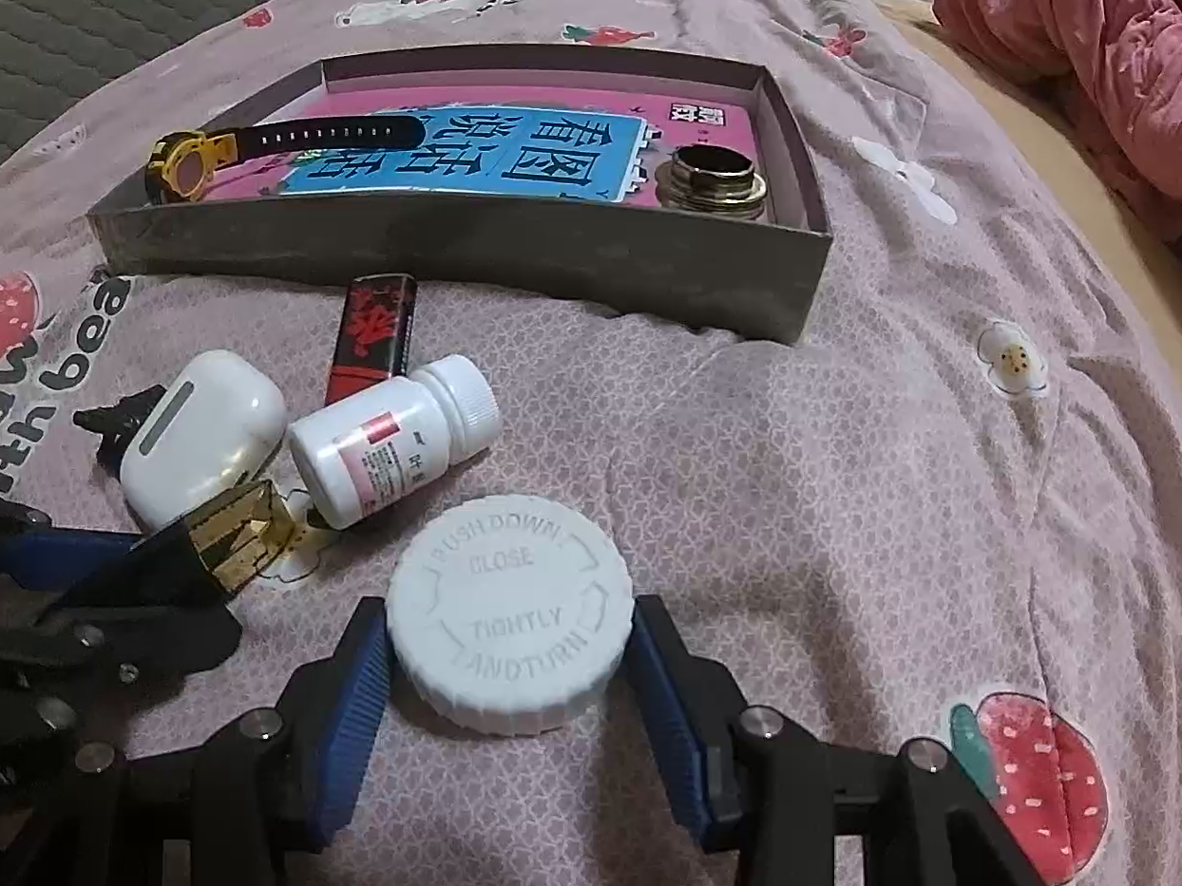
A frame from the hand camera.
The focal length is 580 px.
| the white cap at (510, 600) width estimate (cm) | 4.7 |
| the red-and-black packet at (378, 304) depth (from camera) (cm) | 16.8 |
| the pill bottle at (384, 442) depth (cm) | 12.3 |
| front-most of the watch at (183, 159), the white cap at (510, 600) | white cap |
